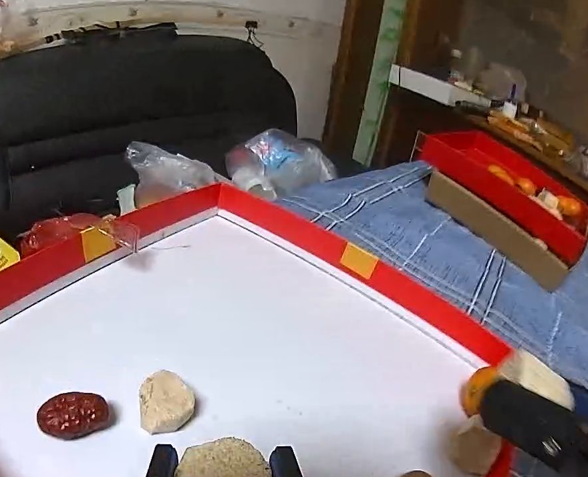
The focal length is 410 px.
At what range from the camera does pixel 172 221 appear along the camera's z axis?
287 mm

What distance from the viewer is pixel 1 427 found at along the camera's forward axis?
0.418 ft

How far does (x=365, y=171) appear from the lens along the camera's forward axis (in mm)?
1276

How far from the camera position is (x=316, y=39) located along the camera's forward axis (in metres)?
1.523

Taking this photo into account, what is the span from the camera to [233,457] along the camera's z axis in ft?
0.329

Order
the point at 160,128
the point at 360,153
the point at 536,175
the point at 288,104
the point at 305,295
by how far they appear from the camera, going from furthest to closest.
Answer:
the point at 360,153
the point at 288,104
the point at 160,128
the point at 536,175
the point at 305,295

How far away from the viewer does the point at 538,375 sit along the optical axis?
125mm

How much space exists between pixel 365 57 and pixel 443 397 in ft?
4.540

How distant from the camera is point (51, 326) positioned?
0.185m

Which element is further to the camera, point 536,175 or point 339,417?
point 536,175

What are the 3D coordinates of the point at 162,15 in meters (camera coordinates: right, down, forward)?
(-0.359, -0.735, 1.126)

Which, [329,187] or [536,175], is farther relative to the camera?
[536,175]

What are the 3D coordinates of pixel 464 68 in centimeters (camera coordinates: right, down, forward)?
(56.6, -58.6, 119.4)

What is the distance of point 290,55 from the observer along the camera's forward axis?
1478mm

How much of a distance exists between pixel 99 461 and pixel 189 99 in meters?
1.085

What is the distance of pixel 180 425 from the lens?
0.154 meters

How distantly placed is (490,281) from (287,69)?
1.321 metres

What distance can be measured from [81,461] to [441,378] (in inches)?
8.20

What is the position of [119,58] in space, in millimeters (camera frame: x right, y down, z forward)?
(-418, -507, 955)

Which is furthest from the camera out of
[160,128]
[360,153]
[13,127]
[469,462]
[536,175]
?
[360,153]

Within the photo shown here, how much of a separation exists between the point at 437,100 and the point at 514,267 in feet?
2.426

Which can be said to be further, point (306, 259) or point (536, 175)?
point (536, 175)

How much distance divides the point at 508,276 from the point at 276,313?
11.28 inches
